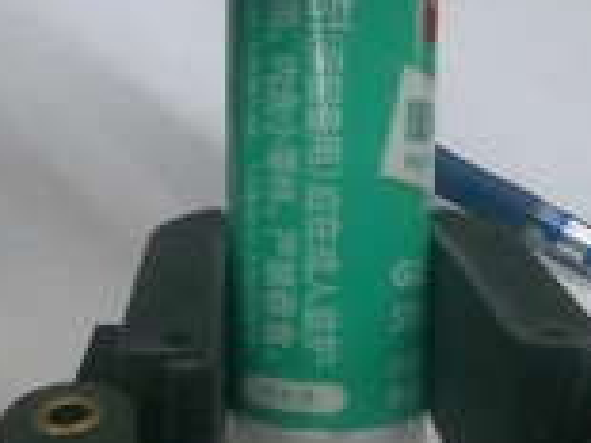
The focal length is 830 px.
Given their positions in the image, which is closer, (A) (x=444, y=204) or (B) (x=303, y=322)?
(B) (x=303, y=322)

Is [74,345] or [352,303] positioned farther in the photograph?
[74,345]

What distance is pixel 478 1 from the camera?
36.3 cm

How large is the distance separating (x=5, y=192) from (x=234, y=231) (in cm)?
14.5

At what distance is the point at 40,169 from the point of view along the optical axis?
8.76 inches

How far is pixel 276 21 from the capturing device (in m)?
0.08

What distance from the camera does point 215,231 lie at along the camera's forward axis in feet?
0.29

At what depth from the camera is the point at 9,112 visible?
0.792ft

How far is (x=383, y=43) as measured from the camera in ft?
0.26

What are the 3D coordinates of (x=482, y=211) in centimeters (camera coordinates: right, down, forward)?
(5.2, -0.3, 23.6)

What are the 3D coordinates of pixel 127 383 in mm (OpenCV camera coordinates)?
(-14, 13, 66)

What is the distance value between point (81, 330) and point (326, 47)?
0.12 m

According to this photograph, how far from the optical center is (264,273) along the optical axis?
0.273ft

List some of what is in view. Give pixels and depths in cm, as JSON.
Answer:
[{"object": "green glue stick", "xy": [329, 150], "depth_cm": 8.0}]

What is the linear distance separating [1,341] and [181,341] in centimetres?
12.1

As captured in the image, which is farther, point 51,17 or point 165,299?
point 51,17

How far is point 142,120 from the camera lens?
250mm
